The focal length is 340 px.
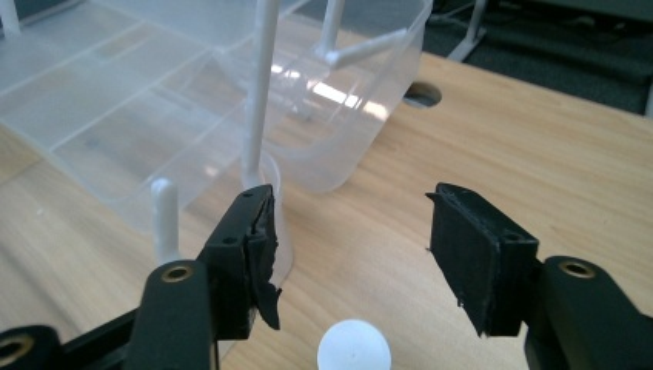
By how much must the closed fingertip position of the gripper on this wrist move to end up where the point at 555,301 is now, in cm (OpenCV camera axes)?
(3.2, 1.4, -5.4)

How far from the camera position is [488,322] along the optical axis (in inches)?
2.86

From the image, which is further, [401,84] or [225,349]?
[401,84]

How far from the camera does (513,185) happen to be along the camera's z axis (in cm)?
31.0

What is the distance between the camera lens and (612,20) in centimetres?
155.2

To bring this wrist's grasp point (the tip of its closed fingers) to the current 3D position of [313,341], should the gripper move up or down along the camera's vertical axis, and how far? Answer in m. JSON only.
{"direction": "down", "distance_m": 0.104}

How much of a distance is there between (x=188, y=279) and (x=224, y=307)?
0.014 m

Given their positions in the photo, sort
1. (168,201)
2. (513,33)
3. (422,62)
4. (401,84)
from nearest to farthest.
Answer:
(168,201)
(401,84)
(422,62)
(513,33)

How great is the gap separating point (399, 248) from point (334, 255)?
54 mm

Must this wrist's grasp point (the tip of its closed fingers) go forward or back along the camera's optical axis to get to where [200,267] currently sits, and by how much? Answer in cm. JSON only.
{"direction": "back", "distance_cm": 4.6}

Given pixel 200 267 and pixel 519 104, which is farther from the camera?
pixel 519 104

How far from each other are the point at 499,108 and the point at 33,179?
1.662 feet

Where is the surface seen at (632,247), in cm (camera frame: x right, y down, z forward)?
(24.6, 5.0, 26.7)

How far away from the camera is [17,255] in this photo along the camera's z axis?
0.290 metres

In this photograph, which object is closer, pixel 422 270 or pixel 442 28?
pixel 422 270

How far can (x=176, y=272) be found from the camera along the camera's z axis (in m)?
0.066

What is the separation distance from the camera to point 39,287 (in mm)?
270

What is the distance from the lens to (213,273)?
7.1 centimetres

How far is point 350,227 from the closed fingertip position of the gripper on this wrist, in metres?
0.182

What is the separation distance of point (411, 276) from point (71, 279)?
276 mm

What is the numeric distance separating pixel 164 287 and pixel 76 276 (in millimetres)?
282

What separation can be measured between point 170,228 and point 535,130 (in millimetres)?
363

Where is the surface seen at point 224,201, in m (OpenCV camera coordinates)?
(-0.096, 0.015, 0.314)

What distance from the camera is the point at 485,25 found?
66.58 inches

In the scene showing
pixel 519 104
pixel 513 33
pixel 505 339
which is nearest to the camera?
pixel 505 339

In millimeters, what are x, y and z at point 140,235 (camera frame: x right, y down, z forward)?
(-164, 44, 295)

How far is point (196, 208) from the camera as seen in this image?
309 mm
